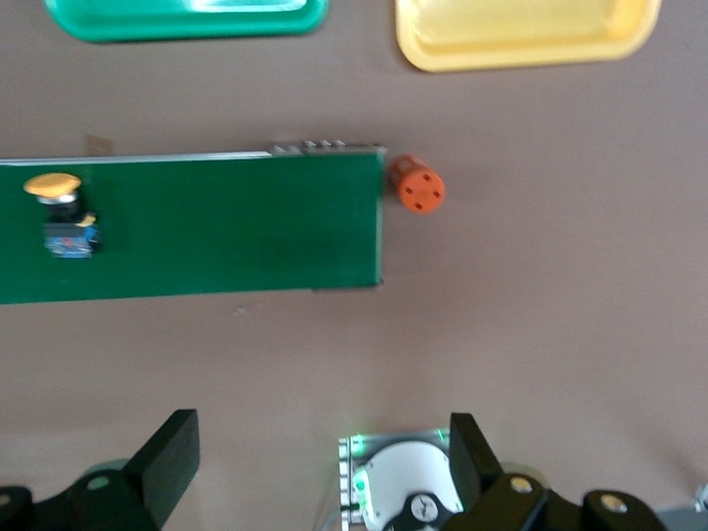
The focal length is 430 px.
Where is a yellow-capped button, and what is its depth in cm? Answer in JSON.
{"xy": [50, 185], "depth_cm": 39.6}
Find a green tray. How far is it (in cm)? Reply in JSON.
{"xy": [96, 21], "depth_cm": 40.2}
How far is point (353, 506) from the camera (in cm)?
77.0
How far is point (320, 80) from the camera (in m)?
0.454
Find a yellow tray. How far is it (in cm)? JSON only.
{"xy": [444, 33], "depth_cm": 44.3}
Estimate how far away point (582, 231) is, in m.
0.566
